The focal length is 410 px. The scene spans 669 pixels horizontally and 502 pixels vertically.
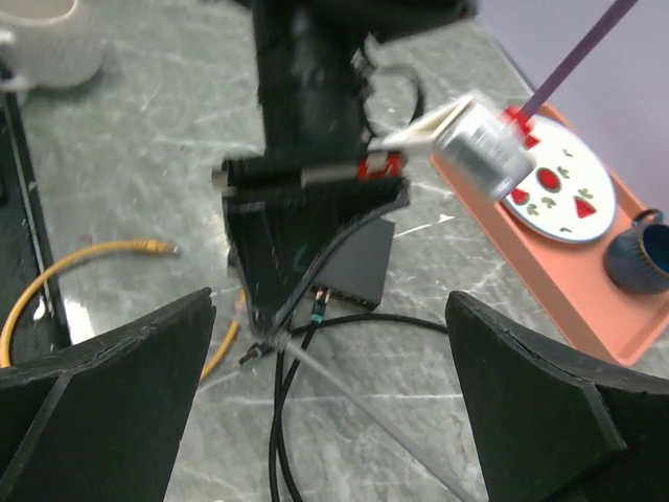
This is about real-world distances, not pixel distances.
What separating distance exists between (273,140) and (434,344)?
0.994 ft

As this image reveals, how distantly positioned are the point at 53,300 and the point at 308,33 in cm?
32.3

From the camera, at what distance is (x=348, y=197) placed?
214 millimetres

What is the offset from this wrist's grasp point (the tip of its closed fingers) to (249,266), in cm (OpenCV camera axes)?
(-4.9, -0.8, 9.3)

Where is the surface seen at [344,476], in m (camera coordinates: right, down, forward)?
(0.002, 0.201, 0.361)

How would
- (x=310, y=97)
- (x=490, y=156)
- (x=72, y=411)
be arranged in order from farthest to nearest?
(x=310, y=97) → (x=490, y=156) → (x=72, y=411)

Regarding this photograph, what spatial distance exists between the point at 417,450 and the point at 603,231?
0.38m

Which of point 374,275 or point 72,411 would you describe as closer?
point 72,411

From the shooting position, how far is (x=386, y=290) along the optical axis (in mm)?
452

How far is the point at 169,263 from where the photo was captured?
403mm

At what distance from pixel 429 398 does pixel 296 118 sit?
1.035ft

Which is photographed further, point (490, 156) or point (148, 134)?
point (148, 134)

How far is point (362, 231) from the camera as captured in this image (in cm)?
44.6

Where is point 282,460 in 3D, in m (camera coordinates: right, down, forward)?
(-0.051, 0.180, 0.347)

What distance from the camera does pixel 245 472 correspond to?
34.2 cm

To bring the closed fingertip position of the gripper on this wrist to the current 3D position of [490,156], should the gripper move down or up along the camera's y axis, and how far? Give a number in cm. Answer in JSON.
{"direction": "up", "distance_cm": 6.1}

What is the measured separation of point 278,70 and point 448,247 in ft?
1.12

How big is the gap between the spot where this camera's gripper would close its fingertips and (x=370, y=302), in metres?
0.27

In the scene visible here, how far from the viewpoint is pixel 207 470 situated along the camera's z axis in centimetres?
33.6

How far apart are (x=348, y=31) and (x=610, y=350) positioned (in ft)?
1.44

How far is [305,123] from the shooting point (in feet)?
0.69

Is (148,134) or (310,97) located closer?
(310,97)

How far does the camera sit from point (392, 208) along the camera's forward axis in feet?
0.70

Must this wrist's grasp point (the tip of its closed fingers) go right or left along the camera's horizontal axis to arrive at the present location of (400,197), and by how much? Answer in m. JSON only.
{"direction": "right", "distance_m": 0.035}

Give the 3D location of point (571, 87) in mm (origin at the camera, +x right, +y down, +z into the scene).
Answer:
(359, -254, 639)

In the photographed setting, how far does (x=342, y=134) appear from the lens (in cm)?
21.4

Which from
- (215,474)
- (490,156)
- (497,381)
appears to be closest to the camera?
(497,381)
